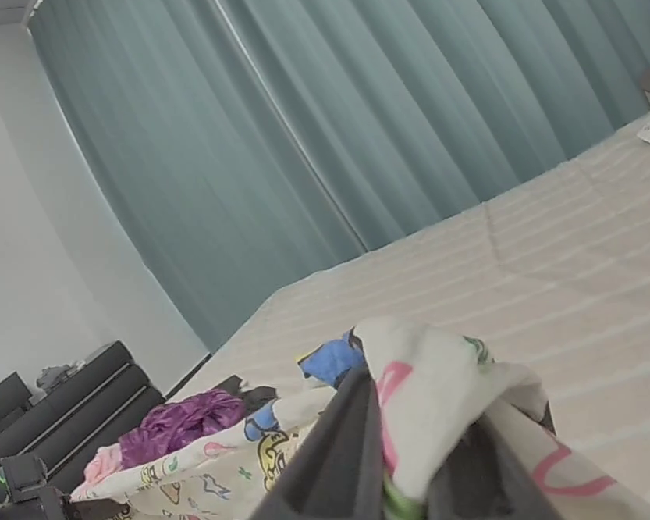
The camera is separated from point <142, 264> by 2.81 meters.
Point <573, 319> and point <195, 122> differ in depth, and the closer of them is point <573, 319>.
Point <248, 281> appears at a camera distance of 2.37 meters.
Of point <221, 114> and point <132, 285>, the more distant from the viewpoint is point <132, 285>.
The distance between the lens and point <343, 7> is 1.34 meters.
